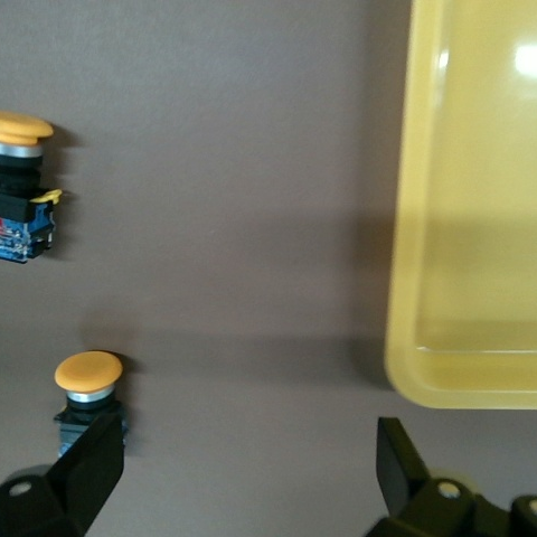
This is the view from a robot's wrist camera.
<question>What vertical correction in the tool frame aligns the tool tip with the yellow tray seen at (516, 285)? Answer in a sentence.</question>
<answer>On the wrist cam picture, the yellow tray is away from where the fingers aim, vertically, by 0.037 m up.</answer>
<question>What vertical correction in the tool frame aligns the tool tip with the round yellow cap seen at (6, 128)? Answer in a sentence.</question>
<answer>On the wrist cam picture, the round yellow cap seen at (6, 128) is away from where the fingers aim, vertically, by 0.125 m up.</answer>
<question>Check whether the round yellow cap seen at (6, 128) lies right of the TCP.</question>
<answer>No.</answer>
<question>Forward distance along the tool axis, fingertips to the round yellow cap seen at (6, 128)? Answer in a sentence.</question>
<answer>The forward distance from the fingertips along the gripper's axis to the round yellow cap seen at (6, 128) is 0.069 m.</answer>
